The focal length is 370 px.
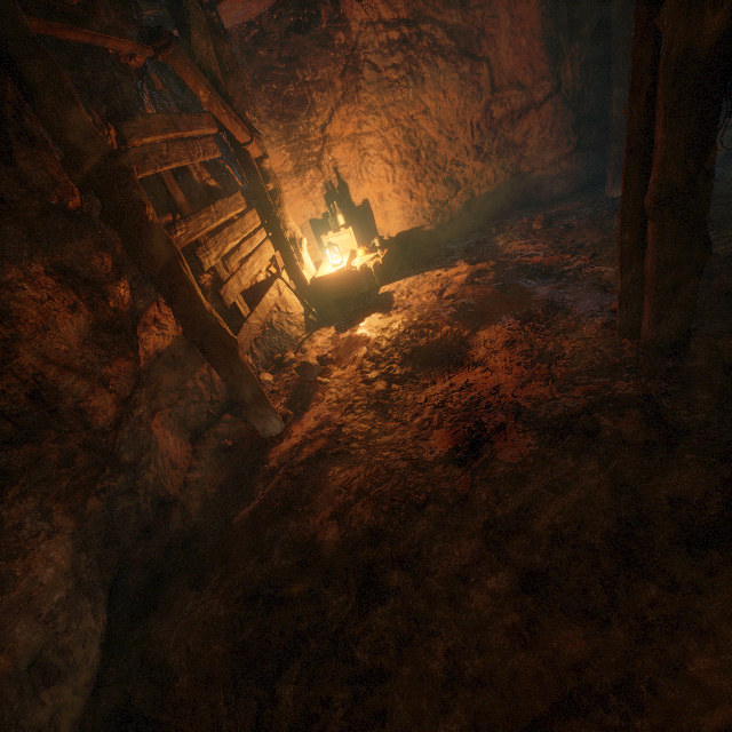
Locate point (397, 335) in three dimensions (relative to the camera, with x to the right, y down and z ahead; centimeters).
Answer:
(43, -41, 495)

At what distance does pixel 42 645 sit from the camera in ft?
8.23

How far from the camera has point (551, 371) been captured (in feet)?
12.1

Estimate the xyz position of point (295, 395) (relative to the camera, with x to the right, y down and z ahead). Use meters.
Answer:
(-0.95, 0.39, 4.92)

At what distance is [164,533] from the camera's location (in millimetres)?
3582

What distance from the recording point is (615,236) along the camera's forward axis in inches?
214

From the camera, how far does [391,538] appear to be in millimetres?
2705

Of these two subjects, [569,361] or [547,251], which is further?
[547,251]

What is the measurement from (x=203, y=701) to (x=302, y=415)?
2702 mm

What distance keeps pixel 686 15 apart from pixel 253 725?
4818 millimetres

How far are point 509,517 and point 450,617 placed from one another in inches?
30.7

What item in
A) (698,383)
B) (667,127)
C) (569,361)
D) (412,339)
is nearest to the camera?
(667,127)

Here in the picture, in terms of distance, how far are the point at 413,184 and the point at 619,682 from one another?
742 cm

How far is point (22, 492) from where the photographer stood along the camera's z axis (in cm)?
273

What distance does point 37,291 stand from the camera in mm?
2684

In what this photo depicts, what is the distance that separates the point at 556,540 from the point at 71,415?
372 cm

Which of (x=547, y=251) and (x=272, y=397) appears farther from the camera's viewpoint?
(x=547, y=251)

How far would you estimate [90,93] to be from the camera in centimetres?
358

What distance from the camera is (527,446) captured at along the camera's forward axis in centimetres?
297

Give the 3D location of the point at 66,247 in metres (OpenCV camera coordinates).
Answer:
(-2.40, -0.95, 2.94)

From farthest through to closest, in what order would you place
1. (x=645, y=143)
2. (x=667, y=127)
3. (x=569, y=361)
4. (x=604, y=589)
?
(x=569, y=361)
(x=645, y=143)
(x=667, y=127)
(x=604, y=589)

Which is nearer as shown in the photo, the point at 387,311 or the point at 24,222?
the point at 24,222

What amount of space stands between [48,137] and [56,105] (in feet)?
2.01
